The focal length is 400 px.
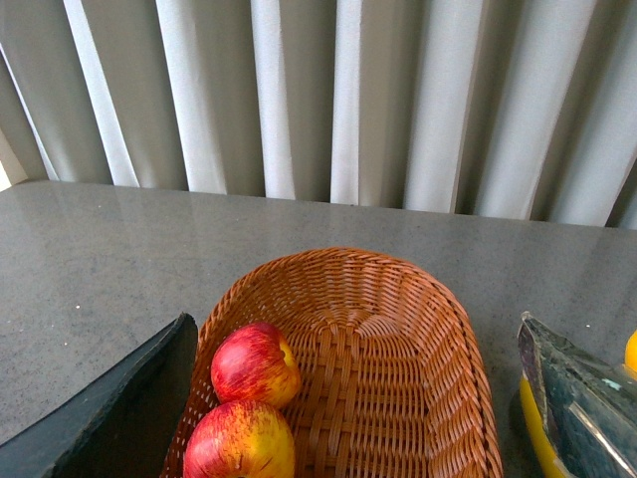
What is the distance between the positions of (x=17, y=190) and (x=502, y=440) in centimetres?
90.6

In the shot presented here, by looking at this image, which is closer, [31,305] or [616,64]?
[31,305]

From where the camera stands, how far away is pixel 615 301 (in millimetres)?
486

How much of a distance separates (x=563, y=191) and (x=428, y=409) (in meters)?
0.505

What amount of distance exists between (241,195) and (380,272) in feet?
1.299

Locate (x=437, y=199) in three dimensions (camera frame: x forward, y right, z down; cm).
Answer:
(67.6, 20.3, -7.6)

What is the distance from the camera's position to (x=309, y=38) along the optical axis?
0.579 metres

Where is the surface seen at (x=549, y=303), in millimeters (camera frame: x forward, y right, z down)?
(482, 283, 72)

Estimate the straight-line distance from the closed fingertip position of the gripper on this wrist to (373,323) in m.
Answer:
0.339

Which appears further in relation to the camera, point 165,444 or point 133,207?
point 133,207

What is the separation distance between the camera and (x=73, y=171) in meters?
0.793

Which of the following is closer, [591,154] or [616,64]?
[616,64]

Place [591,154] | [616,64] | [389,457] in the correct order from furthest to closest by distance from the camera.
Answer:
[591,154] → [616,64] → [389,457]

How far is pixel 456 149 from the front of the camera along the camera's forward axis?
621 millimetres

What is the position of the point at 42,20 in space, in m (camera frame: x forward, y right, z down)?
(0.630, -0.441, -0.358)

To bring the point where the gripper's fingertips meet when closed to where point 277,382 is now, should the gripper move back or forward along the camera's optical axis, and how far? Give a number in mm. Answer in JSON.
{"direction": "forward", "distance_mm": 198}

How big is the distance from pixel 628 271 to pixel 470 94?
1.077 feet

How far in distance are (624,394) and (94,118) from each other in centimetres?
85.9

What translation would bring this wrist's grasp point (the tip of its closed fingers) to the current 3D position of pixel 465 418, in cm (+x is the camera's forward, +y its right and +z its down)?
(18.3, 9.7, 10.4)

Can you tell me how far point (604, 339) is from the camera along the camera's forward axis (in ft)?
1.412

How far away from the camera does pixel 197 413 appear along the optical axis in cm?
30.6

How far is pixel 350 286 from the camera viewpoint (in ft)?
1.497

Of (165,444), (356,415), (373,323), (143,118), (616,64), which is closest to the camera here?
(165,444)

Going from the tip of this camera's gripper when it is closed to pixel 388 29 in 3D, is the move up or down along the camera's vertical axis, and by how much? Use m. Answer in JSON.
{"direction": "up", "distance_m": 0.322}

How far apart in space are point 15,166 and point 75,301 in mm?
486

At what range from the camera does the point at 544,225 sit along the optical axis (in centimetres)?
64.9

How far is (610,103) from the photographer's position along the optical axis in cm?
56.2
